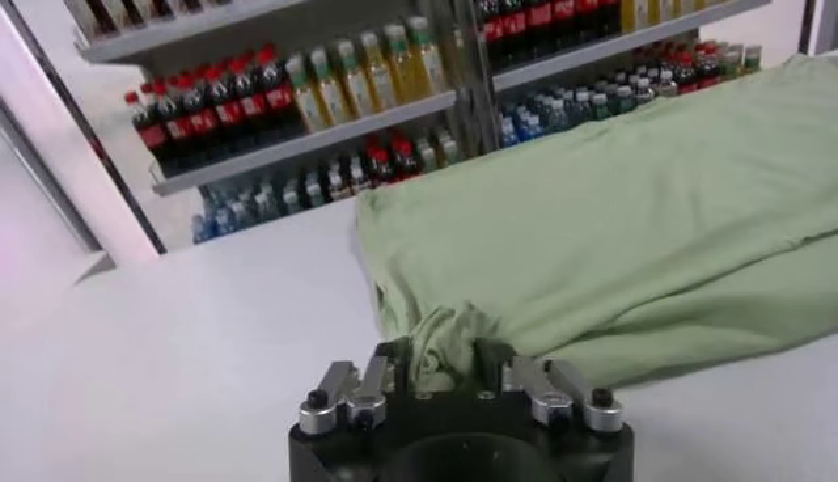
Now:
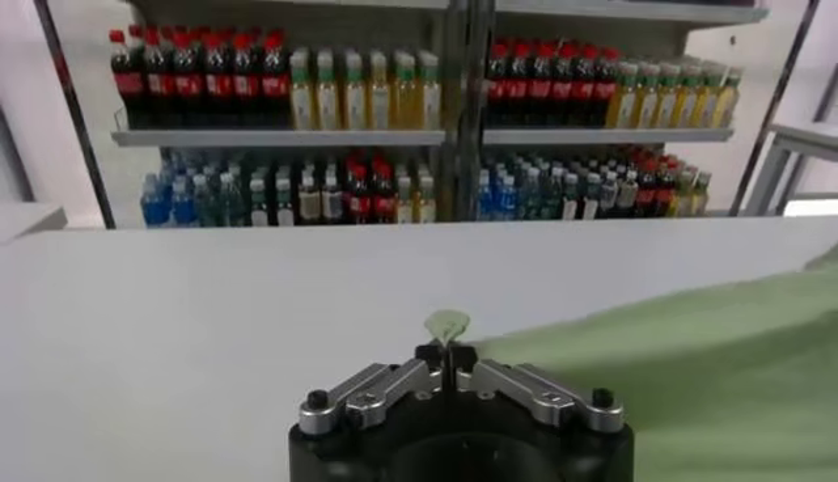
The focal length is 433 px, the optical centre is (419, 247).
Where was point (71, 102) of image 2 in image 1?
[112, 172]
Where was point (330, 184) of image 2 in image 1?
[357, 176]
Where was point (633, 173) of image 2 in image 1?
[667, 73]
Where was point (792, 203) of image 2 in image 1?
out of view
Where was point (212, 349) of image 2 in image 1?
[240, 334]
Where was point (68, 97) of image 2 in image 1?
[108, 168]
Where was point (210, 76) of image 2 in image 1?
[219, 107]
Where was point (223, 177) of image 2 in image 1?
[258, 198]
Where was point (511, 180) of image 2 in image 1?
[536, 119]
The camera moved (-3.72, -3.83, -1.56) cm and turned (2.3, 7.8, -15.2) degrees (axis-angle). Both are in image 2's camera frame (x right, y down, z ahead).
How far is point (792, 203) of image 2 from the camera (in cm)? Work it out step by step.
In image 1: out of view, so can't triangulate
Depth by eye ~ 242.4 cm
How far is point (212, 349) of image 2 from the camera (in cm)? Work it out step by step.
In image 1: (240, 334)
Lens distortion: small
Corrected for the turn = (240, 334) rotated by (-2.3, -7.8, 15.2) degrees = (145, 297)
Shift in x = 145 - 212 = -67 px
Pixels from centre = 145 - 419 = -274 px
Depth = (focal length * move right - pixels from centre * move ahead) / shift = (433 * (-3.72) - (-274) * (-1.56)) / (-67) = (-1610.76 - 427.44) / (-67) = -2038.2 / (-67) = 30.4 cm
